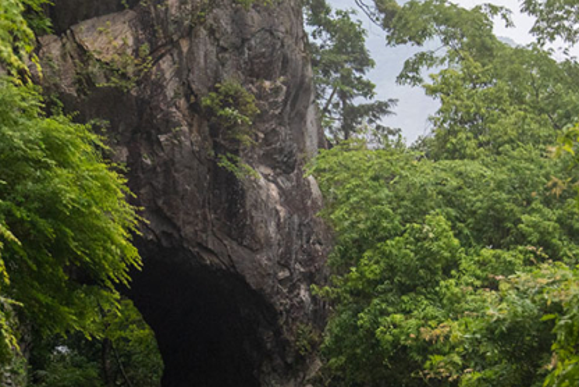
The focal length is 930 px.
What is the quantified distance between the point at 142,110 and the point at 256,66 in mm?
4285

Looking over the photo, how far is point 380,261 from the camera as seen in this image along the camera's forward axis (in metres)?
20.1

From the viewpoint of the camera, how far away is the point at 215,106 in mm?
22451

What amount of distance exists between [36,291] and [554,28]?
63.9ft

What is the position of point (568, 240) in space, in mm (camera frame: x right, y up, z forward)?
(5702, -953, 20398)

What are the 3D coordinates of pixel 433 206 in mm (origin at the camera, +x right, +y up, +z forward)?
(3087, -278, 21043)

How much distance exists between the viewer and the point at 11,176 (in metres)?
12.9

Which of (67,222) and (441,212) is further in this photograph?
(441,212)

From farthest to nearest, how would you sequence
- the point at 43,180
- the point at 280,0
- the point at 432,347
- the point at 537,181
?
the point at 280,0, the point at 537,181, the point at 432,347, the point at 43,180

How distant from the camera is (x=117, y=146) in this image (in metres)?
20.6

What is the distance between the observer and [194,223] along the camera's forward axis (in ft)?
73.8

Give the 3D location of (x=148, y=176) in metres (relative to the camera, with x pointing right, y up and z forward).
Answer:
(-3.31, 0.41, 21.46)

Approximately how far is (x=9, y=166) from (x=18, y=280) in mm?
2021

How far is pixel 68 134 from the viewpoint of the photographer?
13.6m

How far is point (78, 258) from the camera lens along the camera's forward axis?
14.4 meters

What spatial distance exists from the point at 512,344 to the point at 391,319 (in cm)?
576

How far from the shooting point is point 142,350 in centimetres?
3782

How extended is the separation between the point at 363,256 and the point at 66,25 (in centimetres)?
818

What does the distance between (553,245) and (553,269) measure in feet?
21.5

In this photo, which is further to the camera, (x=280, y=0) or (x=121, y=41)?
(x=280, y=0)

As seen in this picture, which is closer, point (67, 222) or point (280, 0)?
point (67, 222)

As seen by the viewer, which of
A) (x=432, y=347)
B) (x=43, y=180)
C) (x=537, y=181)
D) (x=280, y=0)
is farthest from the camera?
(x=280, y=0)

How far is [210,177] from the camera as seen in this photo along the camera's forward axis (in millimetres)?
22915
